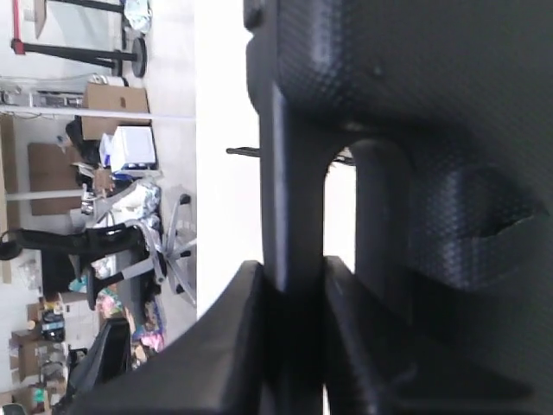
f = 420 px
[INFO] depth of the spot at 459,367 (metres): 0.06
[INFO] depth difference (the office chair at 168,251 farther than the spot at 235,362) (metres): 2.84
[INFO] line length the office chair at 168,251 to the spot at 155,34 (metres): 1.67
[INFO] closer to viewer the spot at 56,185 vs the spot at 229,154: spot at 229,154
[INFO] Distance (the spot at 459,367, the spot at 229,154) (metres): 0.54
[INFO] measured depth of the spot at 28,217 (metres): 3.72
